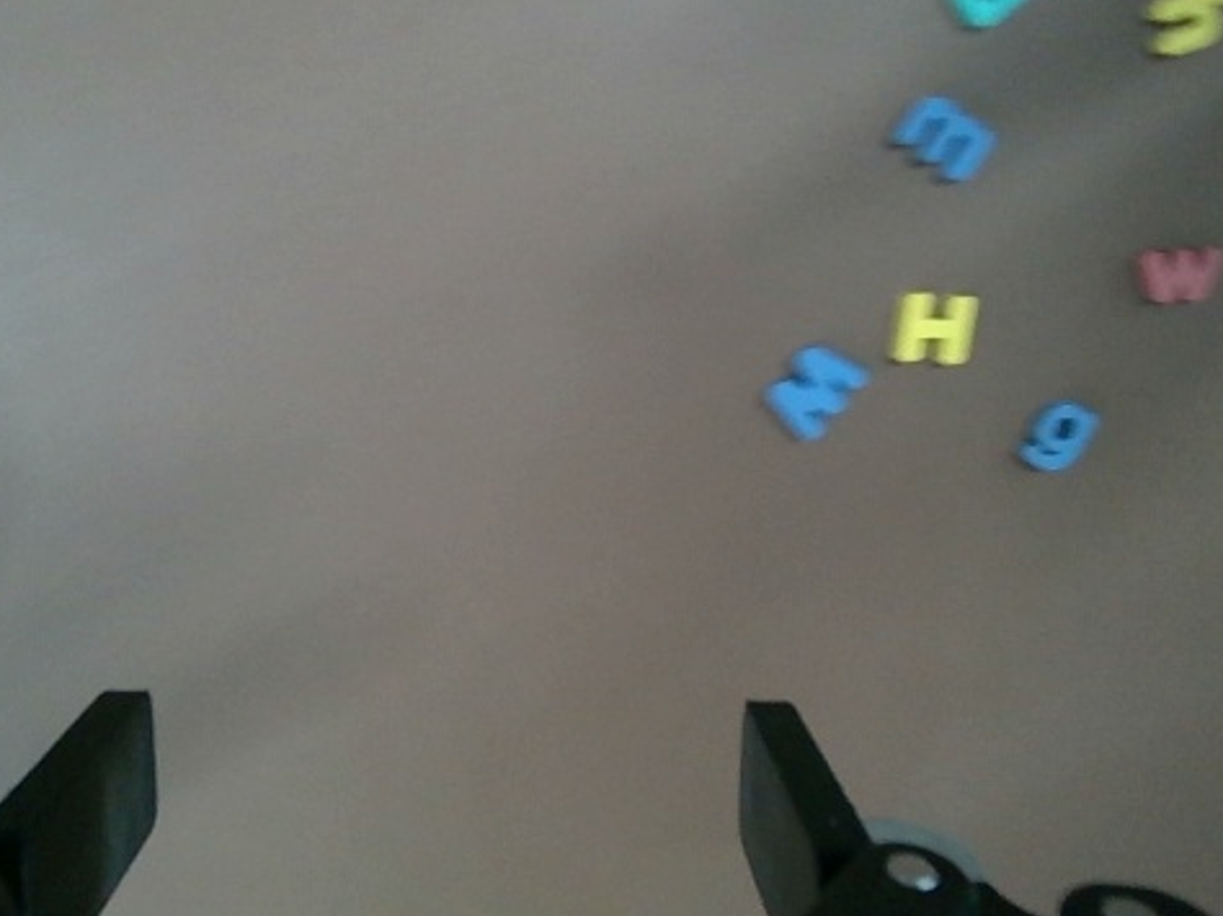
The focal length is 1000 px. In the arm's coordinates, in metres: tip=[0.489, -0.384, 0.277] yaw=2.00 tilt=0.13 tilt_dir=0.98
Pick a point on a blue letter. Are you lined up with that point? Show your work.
Blue letter: at (808, 398)
Spot straight below the gripper: (444, 383)
Error right in the picture: about 0.164 m
Error up in the picture: about -0.010 m
Picture right, in the arm's axes = (cos(yaw), sin(yaw)) = (cos(2.00), sin(2.00)) = (-0.416, 0.909)
Picture up, in the arm's axes = (-sin(yaw), cos(yaw)) = (-0.909, -0.416)
Move = error right * picture right + error up * picture up = 0.164 * (-0.416, 0.909) + (-0.010) * (-0.909, -0.416) = (-0.059, 0.153) m
New position = tip + move = (0.489, -0.384) + (-0.059, 0.153) = (0.430, -0.231) m
Length of the move = sqrt((-0.059)^2 + 0.153^2) = 0.164 m
Lined up (within 0.02 m)? 0.164 >= 0.02, so no
